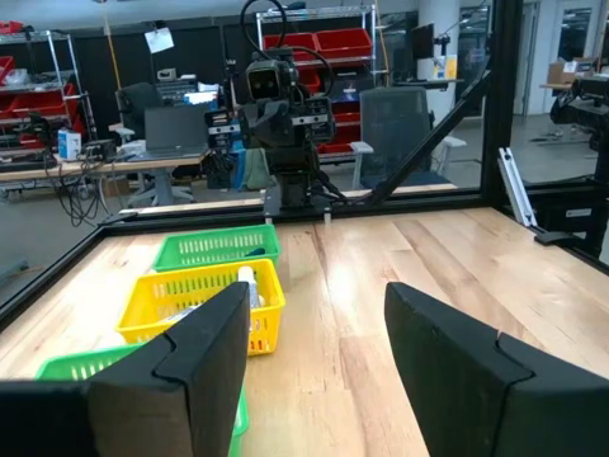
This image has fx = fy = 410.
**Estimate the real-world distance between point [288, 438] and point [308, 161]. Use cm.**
~50.0 centimetres

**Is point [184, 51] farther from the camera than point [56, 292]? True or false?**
true

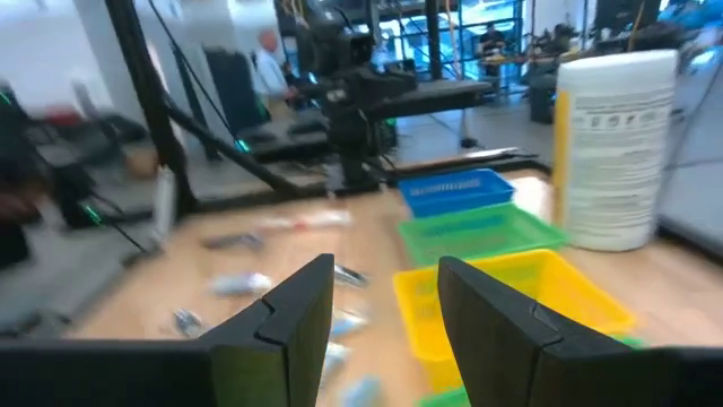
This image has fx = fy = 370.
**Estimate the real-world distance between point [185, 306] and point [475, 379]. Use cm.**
~44.1 centimetres

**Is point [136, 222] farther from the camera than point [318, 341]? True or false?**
true

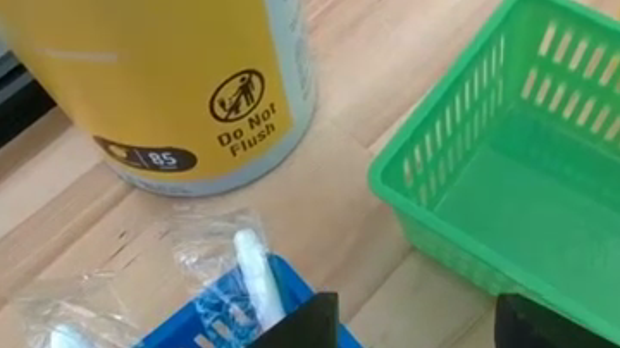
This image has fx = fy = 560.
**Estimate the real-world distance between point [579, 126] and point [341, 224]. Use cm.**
~11.4 centimetres

